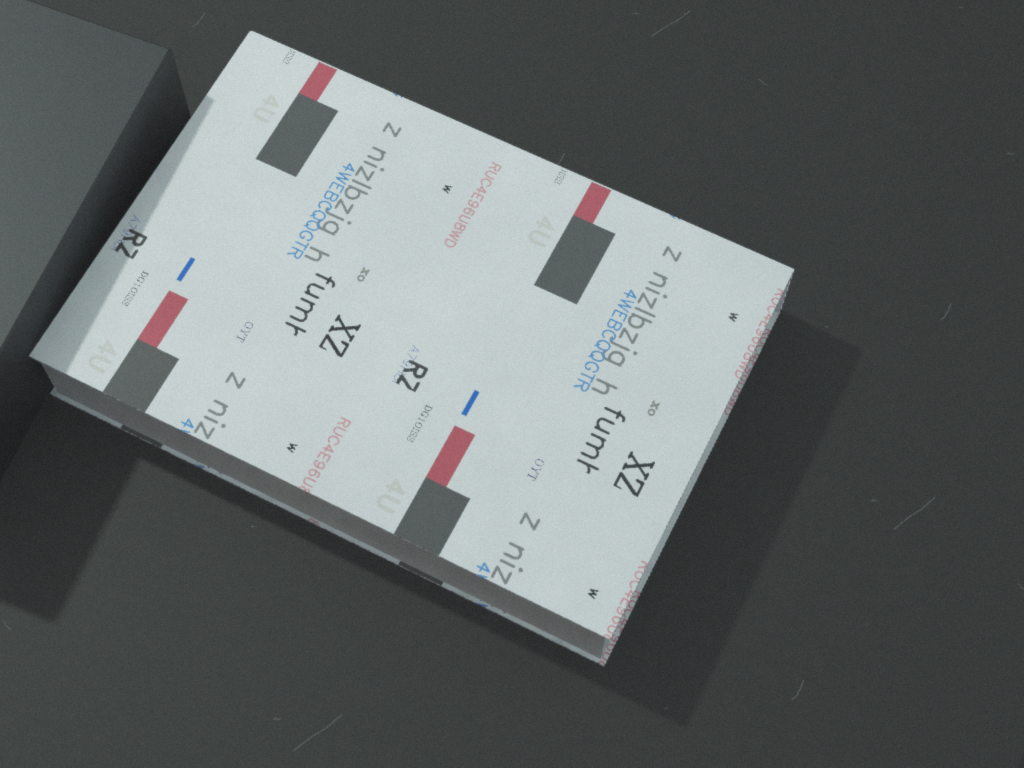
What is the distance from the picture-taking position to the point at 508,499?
58.6 centimetres

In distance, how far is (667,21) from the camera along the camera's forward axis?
702mm

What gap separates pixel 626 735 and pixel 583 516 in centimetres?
7.3

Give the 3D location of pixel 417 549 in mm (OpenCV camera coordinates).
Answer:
(-31, 54, 589)

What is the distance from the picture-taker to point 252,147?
2.097 feet

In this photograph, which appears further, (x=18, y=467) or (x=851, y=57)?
(x=851, y=57)

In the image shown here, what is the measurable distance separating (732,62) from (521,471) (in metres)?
0.20

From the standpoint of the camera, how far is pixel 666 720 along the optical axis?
0.59 m

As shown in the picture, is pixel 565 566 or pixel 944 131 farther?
pixel 944 131

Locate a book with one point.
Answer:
(419,340)

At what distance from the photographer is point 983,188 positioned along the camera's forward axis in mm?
673

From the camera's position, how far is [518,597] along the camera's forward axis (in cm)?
58.1

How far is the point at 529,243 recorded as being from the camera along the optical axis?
62.5 cm

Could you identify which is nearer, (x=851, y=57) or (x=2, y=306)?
(x=2, y=306)

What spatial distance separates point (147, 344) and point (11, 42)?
0.12 metres

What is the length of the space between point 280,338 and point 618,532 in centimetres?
13.2

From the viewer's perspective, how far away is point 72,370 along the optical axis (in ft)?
1.98

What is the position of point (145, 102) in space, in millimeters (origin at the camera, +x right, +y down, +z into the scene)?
(-127, -98, 627)
